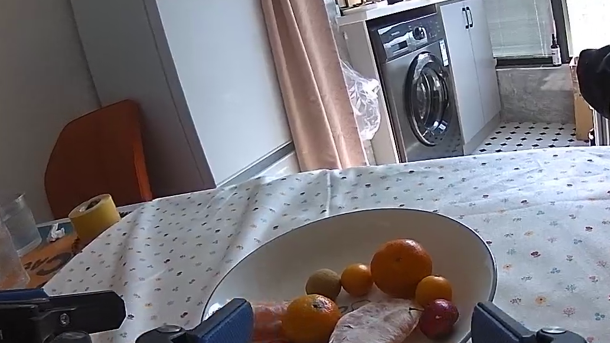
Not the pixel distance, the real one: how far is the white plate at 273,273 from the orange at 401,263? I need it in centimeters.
~11.2cm
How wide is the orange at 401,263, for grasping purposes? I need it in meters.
~0.037m
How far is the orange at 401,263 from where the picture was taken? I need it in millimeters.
~301mm
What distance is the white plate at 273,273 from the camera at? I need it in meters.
~0.352m
